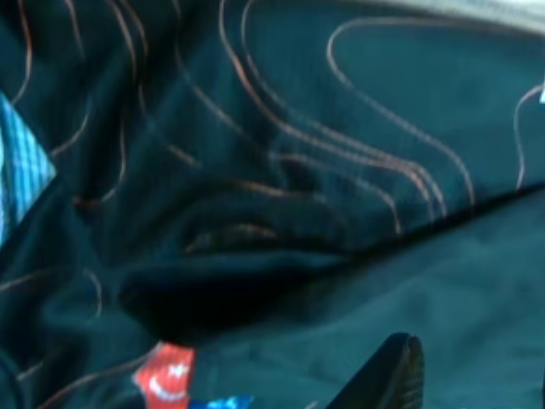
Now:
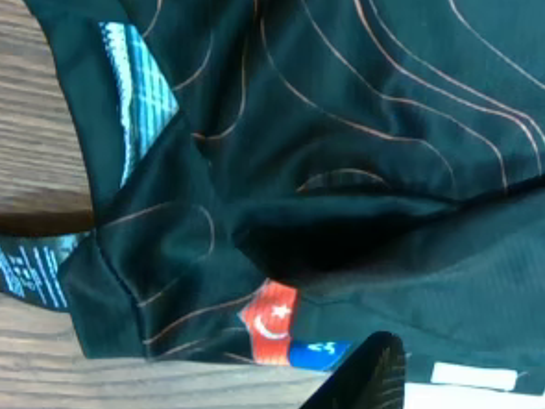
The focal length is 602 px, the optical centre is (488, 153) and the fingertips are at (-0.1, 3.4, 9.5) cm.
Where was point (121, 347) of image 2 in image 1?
out of view
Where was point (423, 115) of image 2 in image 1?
[313, 171]
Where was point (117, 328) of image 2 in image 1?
out of view
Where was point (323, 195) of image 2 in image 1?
[213, 253]
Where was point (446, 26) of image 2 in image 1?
[328, 85]
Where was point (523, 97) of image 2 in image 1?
[410, 148]
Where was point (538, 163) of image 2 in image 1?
[430, 211]
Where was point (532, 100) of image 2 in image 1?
[420, 152]
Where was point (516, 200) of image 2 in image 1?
[410, 247]
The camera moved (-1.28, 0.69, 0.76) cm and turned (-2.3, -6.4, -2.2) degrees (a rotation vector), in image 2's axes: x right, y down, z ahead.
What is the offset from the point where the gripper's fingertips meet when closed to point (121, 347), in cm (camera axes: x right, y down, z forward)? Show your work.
In image 1: out of view, so can't triangulate
Estimated depth: about 18.7 cm
Right of the camera = (x - centre x) * depth / focal length = (121 - 488) * 18.7 / 602 = -11.4 cm
Down from the camera = (y - centre y) * depth / focal length = (347 - 153) * 18.7 / 602 = 6.0 cm
Offset = (right, down, depth) - fingertips = (-11.4, 6.0, 18.7) - (-0.1, 3.4, 9.5) = (-11.3, 2.6, 9.2) cm
Between the fingers? no
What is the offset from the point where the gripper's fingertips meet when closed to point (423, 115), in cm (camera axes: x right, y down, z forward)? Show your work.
In image 1: (313, 171)
Lens distortion: small
Without the rotation = (313, 171) rotated by (2.3, 6.4, 2.2) degrees = (384, 141)
Shift in x = 384 - 423 = -39 px
Pixels from centre = 384 - 488 = -104 px
Depth = (focal length * move right - pixels from centre * move ahead) / shift = (602 * (-1.28) - (-104) * 0.76) / (-39) = (-770.56 - (-79.04)) / (-39) = -691.52 / (-39) = 17.7 cm
Right of the camera = (x - centre x) * depth / focal length = (423 - 488) * 17.7 / 602 = -1.9 cm
Down from the camera = (y - centre y) * depth / focal length = (115 - 153) * 17.7 / 602 = -1.1 cm
Offset = (right, down, depth) - fingertips = (-1.9, -1.1, 17.7) - (-0.1, 3.4, 9.5) = (-1.8, -4.5, 8.2) cm
Between the fingers? no
